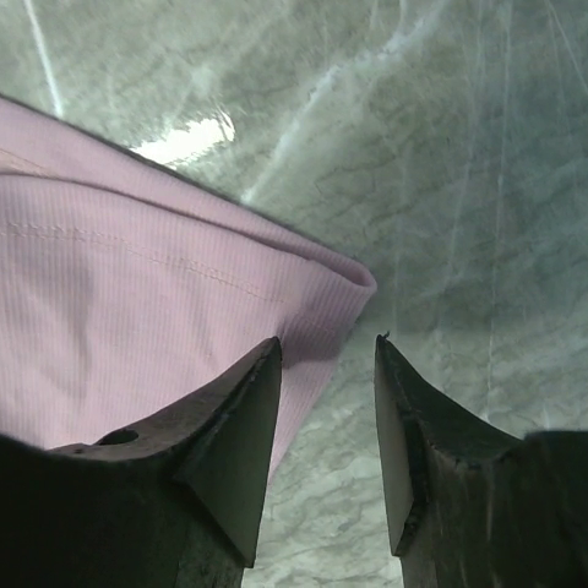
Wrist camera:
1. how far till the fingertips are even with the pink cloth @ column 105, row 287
The pink cloth: 1.7 cm.
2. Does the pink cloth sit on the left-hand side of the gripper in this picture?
yes
